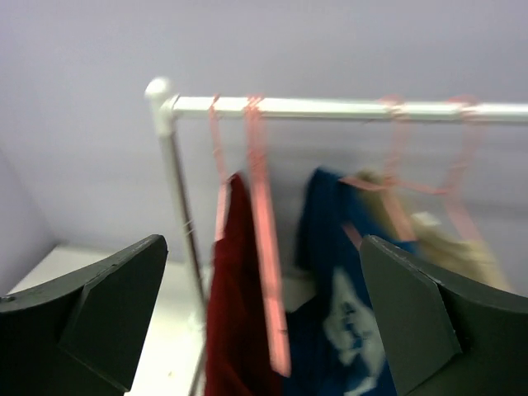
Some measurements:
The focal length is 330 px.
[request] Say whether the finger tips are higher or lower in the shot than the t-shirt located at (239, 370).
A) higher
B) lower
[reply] A
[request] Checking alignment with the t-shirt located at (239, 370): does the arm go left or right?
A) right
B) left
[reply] B
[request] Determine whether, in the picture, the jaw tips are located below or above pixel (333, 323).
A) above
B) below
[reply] A
